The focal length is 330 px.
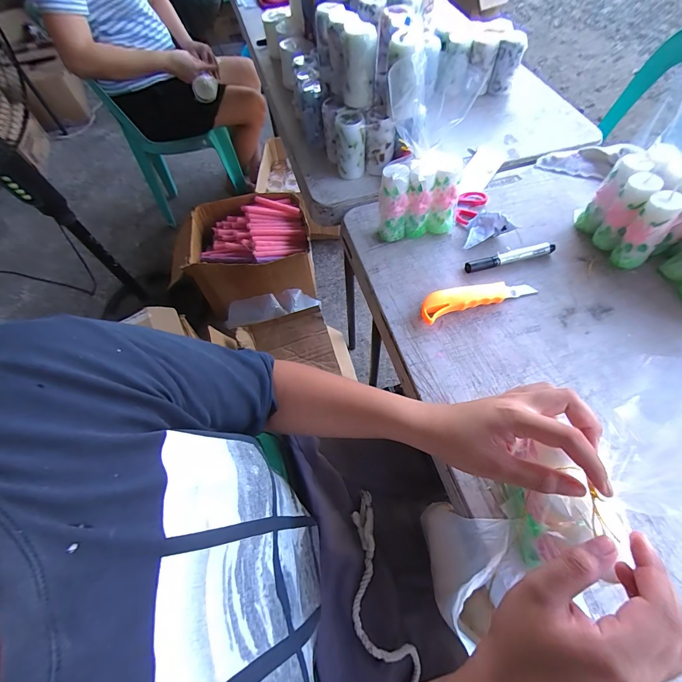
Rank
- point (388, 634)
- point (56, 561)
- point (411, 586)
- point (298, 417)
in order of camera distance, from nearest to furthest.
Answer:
point (56, 561)
point (298, 417)
point (388, 634)
point (411, 586)

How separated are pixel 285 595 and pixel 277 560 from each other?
25 mm

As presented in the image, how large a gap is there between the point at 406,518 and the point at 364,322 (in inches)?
33.49

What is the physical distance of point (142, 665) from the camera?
0.168 m

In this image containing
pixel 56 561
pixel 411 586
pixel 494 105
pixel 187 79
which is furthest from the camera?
pixel 187 79

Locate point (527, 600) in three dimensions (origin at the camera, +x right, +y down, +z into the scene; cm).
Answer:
(12.2, 16.9, 21.8)

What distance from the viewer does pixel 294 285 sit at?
4.021 feet

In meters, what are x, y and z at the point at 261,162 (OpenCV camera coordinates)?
(-0.367, -0.821, 1.542)

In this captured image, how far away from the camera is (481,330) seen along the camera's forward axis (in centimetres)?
45.2

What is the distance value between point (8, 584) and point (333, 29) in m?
0.695

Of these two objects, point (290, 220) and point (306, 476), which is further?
point (290, 220)

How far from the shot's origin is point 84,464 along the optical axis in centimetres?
18.1

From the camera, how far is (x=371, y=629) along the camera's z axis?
1.430 ft

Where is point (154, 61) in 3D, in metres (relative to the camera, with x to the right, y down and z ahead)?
(-0.535, -0.804, 0.962)

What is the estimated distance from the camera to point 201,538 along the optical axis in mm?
217

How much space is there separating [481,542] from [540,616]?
13.9 centimetres

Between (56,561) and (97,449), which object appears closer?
(56,561)

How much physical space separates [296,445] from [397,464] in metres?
0.192

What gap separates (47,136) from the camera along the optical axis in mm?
1825

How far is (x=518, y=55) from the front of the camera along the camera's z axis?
2.246 feet

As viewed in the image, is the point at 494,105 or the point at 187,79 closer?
the point at 494,105

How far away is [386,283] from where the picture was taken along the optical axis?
50.1cm

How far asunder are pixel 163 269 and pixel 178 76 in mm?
672
